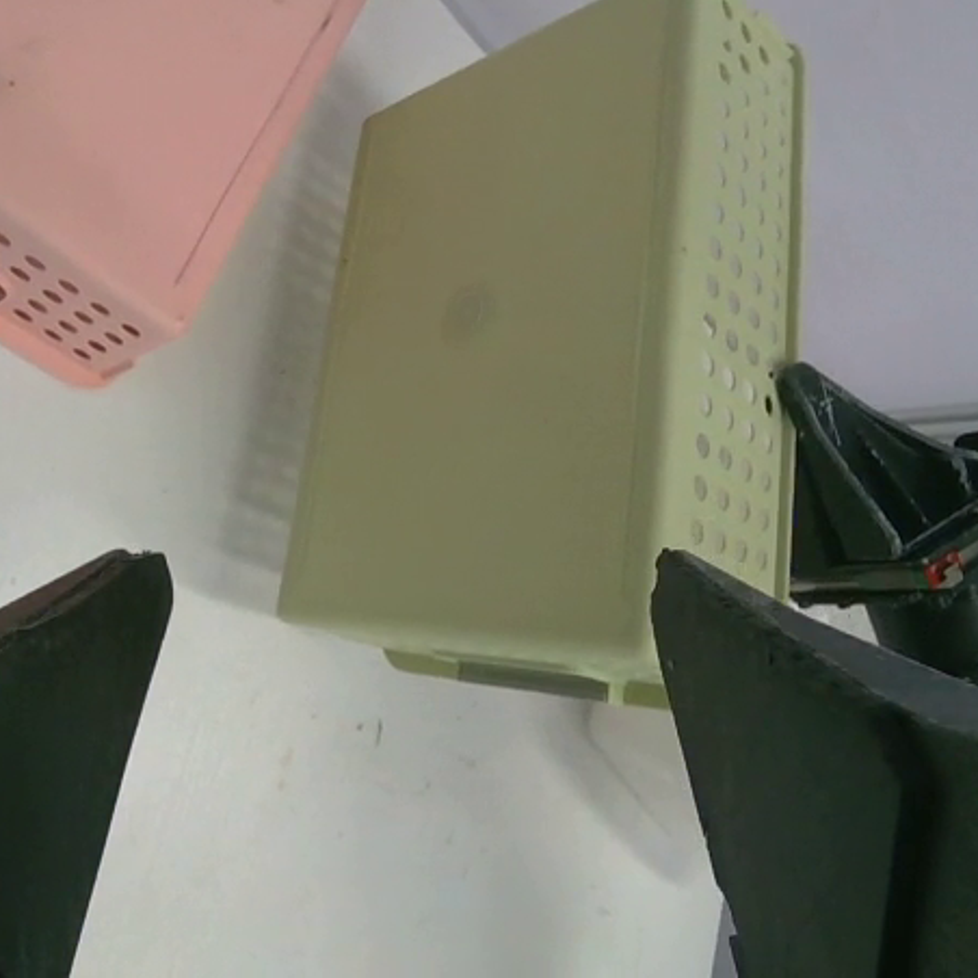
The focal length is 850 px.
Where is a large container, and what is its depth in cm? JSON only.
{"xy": [565, 319], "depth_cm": 32.2}
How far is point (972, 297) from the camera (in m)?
0.727
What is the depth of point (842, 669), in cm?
9.0
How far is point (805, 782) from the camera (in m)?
0.091
